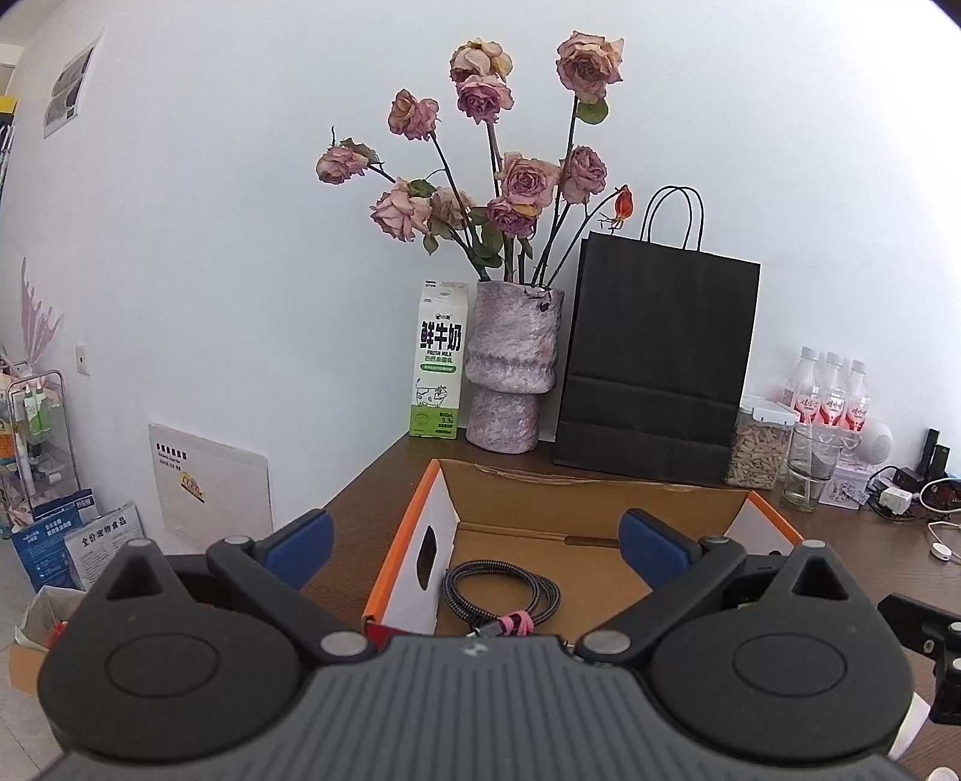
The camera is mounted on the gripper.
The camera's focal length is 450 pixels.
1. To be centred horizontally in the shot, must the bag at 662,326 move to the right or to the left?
Left
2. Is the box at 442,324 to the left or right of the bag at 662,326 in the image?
Left
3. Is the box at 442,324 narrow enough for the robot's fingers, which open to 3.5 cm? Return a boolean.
False
